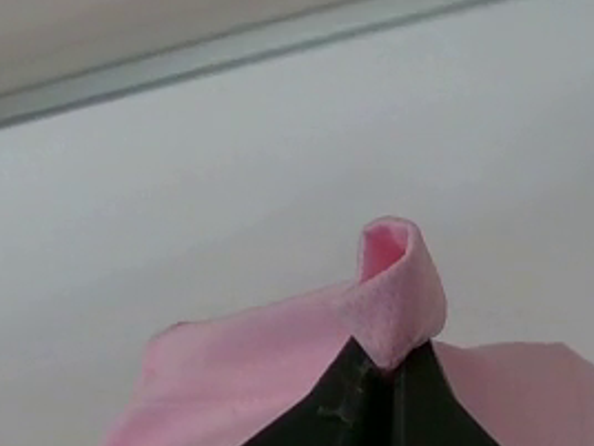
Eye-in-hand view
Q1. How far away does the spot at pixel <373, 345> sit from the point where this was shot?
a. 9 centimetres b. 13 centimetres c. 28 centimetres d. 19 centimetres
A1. b. 13 centimetres

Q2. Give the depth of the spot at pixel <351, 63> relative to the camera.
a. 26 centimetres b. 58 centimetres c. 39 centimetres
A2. b. 58 centimetres

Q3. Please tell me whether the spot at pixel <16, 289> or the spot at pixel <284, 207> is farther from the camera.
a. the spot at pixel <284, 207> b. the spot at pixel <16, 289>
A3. b. the spot at pixel <16, 289>

